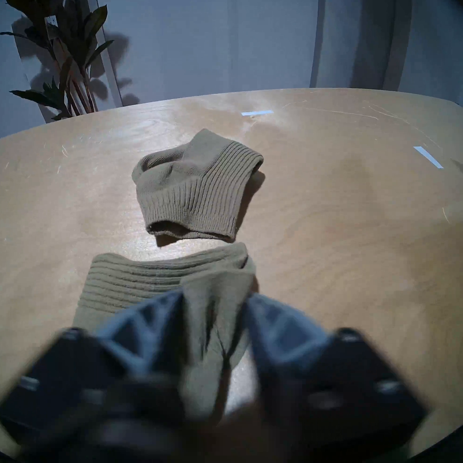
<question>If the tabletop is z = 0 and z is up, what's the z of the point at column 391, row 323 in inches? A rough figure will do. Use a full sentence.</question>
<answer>Measured up from the tabletop, the point at column 391, row 323 is at 0 inches.</answer>
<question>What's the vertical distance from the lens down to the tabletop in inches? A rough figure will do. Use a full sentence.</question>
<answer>The camera is 5 inches above the tabletop.</answer>
